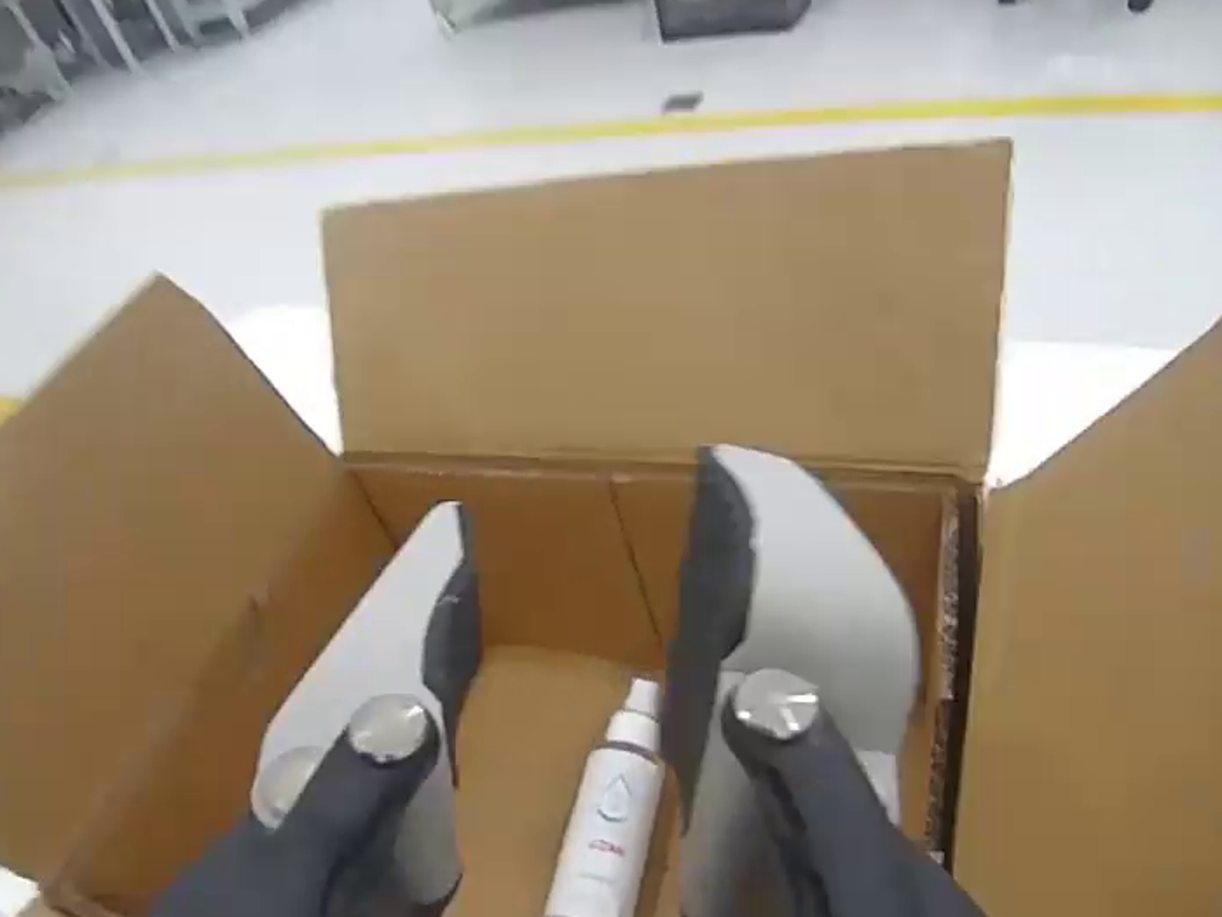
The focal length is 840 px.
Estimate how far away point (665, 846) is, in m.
0.404
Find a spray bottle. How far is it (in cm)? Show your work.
Location: (608, 821)
Edges: (572, 807), (655, 826)
Apparent size = sqrt((655 - 572)^2 + (826 - 807)^2) = 85 px
Real size: about 4.0 cm
Depth = focal length * real size / apparent size = 840 * 4.0 / 85 = 39.5 cm
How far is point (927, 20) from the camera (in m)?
2.311
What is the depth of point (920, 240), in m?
0.300
